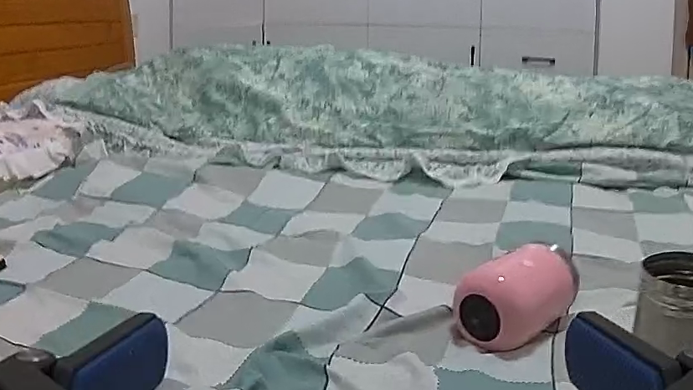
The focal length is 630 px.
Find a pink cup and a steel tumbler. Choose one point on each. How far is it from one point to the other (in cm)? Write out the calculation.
Pink cup: at (511, 296), depth: about 51.4 cm
Steel tumbler: at (683, 302), depth: about 32.8 cm
Gap across the image: about 7.1 cm
Depth gap = 51.4 - 32.8 = 18.6 cm
Distance = sqrt(gap across the image^2 + depth gap^2) = sqrt(7.1^2 + 18.6^2) = 19.9 cm
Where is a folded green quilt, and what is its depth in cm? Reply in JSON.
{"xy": [455, 108], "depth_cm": 119.9}
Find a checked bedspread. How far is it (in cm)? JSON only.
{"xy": [288, 242], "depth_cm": 78.9}
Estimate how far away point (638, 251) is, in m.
0.743
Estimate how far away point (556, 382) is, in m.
0.466
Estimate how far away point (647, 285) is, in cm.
34.4
